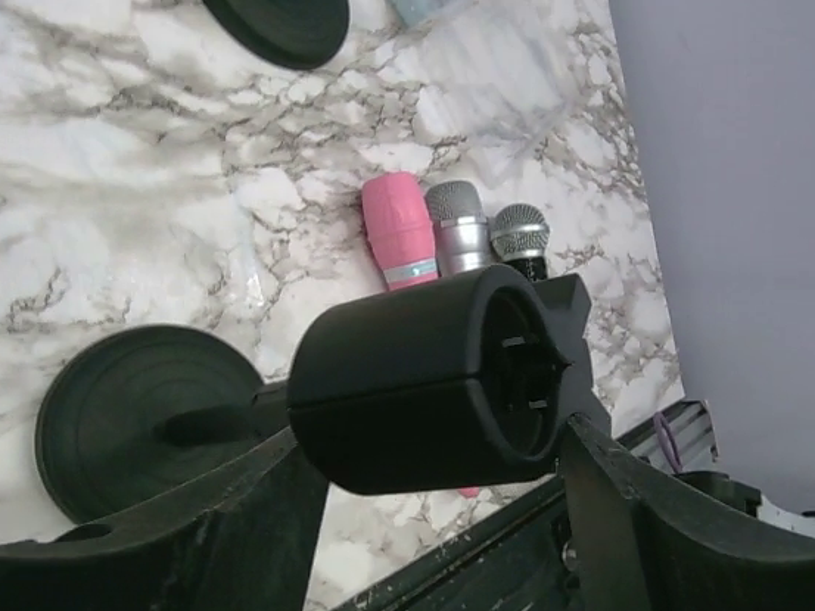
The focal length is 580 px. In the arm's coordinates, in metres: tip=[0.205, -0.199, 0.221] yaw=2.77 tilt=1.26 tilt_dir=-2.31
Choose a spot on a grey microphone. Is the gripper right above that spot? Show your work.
Grey microphone: at (459, 221)
Spot straight below the gripper: (446, 427)
Error right in the picture: about 0.174 m
Error up in the picture: about 0.172 m
Picture right, in the arm's axes = (cos(yaw), sin(yaw)) = (cos(2.77), sin(2.77)) = (-0.932, 0.363)
Picture up, in the arm's axes = (-sin(yaw), cos(yaw)) = (-0.363, -0.932)
Move = error right * picture right + error up * picture up = 0.174 * (-0.932, 0.363) + 0.172 * (-0.363, -0.932) = (-0.225, -0.097) m
New position = tip + move = (0.205, -0.199) + (-0.225, -0.097) = (-0.020, -0.296) m
Distance to move = sqrt((-0.225)^2 + (-0.097)^2) = 0.245 m
Lined up (within 0.02 m)? 0.245 >= 0.02, so no
